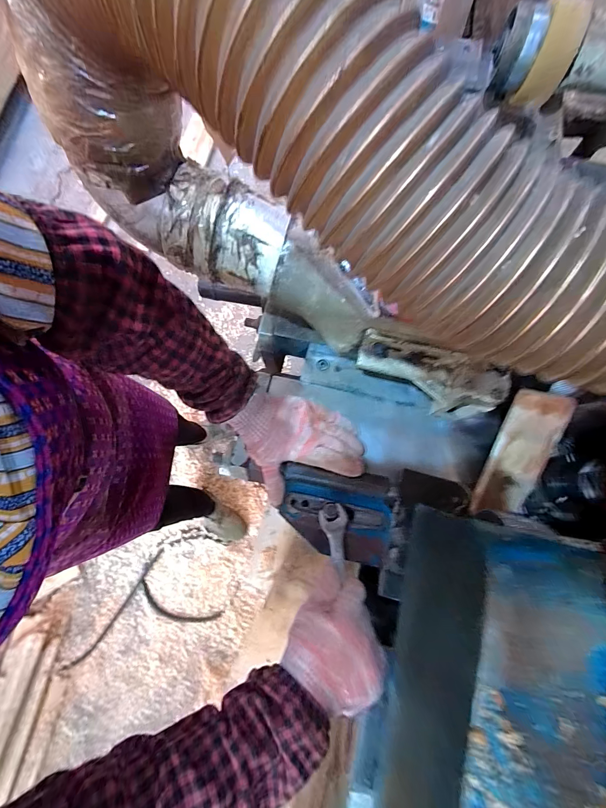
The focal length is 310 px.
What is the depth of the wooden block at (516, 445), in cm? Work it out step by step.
Edges: (551, 393), (491, 512)
True size ~ 15.1 cm
Size in the image = sqrt((551 - 491)**2 + (512 - 393)**2) = 133 px
Depth = focal length * true size / size in the image = 310 * 15.1 / 133 = 35.2 cm
